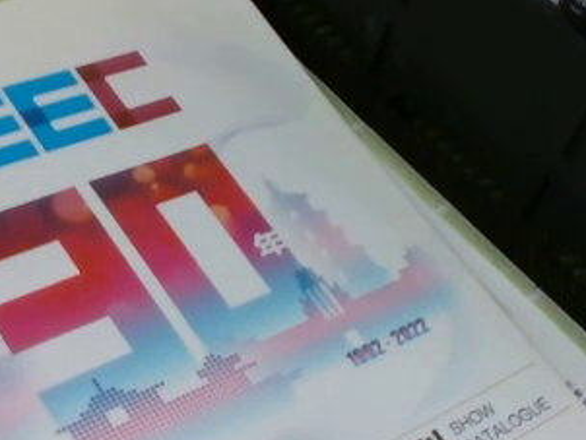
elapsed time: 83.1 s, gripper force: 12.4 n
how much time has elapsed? 83.1 s
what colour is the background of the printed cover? white, slightly greyish
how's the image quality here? it's a bit soft and blurry, with the dark area at the upper right showing little detail.
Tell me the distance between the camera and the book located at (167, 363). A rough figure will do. Approx. 0.35m
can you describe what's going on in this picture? a printed white booklet or catalogue cover lies at an angle, with big colourful lettering and a skyline design on it. there seem to be more papers or another booklet underneath, and the area in the upper right is very dark.
